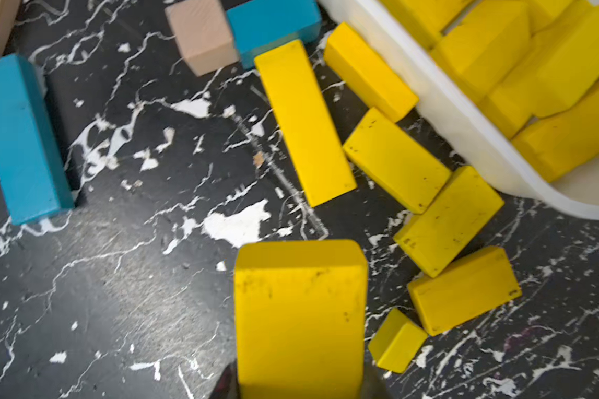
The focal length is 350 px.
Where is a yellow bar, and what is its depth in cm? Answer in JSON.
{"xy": [300, 281], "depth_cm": 6.8}
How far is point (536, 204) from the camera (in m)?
0.22
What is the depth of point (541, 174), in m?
0.20
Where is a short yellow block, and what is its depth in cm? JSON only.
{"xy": [387, 153], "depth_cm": 20.7}
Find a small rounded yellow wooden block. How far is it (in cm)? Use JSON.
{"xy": [397, 342], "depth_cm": 20.0}
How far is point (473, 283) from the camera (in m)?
0.21
